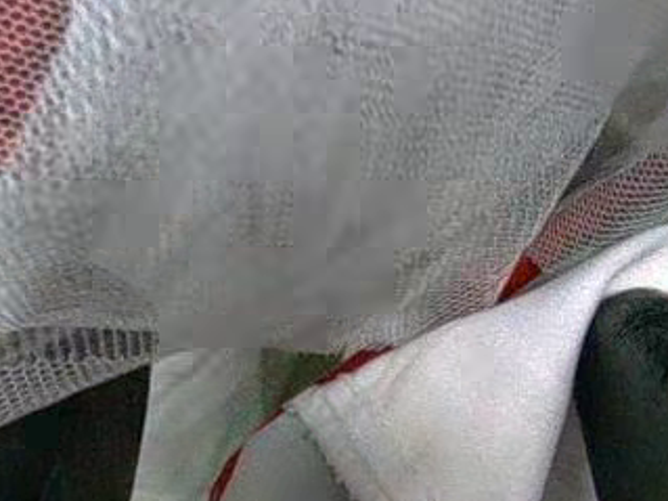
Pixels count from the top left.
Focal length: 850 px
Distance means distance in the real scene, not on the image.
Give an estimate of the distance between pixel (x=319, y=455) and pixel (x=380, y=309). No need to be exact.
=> 21mm
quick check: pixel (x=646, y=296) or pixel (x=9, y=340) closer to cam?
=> Pixel (x=9, y=340)
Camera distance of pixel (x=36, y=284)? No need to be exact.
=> 66mm
